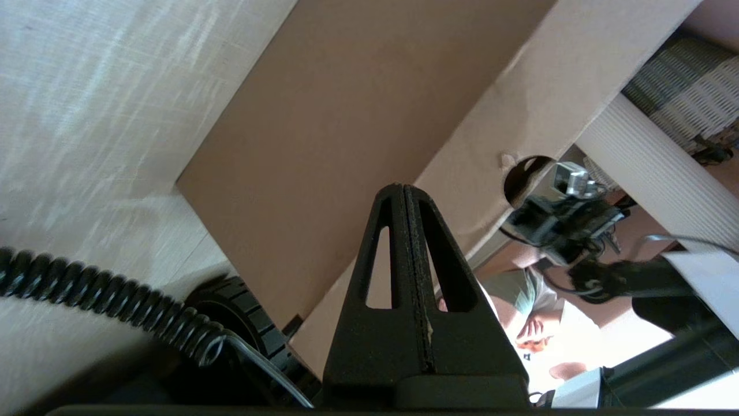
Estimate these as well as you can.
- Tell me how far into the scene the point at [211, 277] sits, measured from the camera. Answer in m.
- 0.383m
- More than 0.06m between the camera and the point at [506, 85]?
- yep
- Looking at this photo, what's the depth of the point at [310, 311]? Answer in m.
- 0.186m
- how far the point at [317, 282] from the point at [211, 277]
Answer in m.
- 0.244m
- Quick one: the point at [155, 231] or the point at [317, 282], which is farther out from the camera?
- the point at [155, 231]
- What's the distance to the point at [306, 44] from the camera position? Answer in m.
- 0.178m
